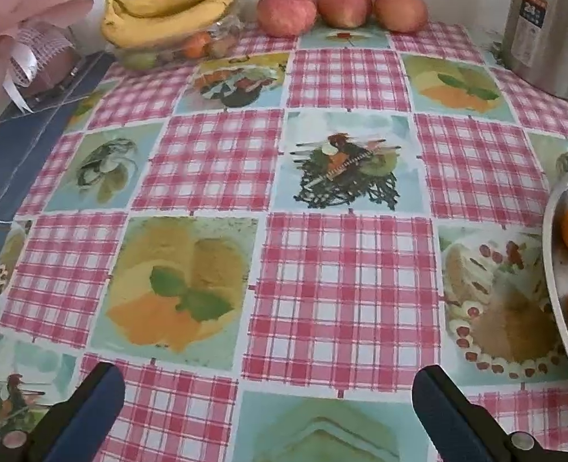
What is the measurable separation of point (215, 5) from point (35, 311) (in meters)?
0.400

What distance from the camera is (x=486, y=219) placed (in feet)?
0.765

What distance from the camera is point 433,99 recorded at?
0.309 m

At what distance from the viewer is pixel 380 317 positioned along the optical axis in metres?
0.206

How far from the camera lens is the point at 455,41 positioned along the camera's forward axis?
386mm

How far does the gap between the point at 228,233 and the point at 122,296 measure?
0.092 m

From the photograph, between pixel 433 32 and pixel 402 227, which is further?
pixel 433 32

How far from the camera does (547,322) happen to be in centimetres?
18.5

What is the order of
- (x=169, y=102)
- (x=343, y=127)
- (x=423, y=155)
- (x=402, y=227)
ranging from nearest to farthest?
(x=402, y=227) → (x=423, y=155) → (x=343, y=127) → (x=169, y=102)

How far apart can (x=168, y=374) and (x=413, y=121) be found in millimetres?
293

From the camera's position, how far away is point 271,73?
0.359 meters

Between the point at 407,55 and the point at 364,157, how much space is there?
0.190m

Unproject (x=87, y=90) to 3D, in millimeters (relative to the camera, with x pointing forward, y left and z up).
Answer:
(427, 287, 217)

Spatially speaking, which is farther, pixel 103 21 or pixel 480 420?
pixel 103 21

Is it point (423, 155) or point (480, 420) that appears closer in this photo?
point (480, 420)

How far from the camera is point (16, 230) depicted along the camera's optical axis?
0.958 feet

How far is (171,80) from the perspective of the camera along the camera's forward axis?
15.20 inches

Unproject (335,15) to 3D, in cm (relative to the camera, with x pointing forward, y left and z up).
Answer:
(39.4, -7.1, 28.8)

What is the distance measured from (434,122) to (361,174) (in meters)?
0.103

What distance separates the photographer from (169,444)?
0.563 feet

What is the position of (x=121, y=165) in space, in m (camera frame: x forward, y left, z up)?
(0.315, 0.160, 0.068)

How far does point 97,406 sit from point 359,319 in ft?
0.539

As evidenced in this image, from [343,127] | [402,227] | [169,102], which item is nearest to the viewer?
[402,227]
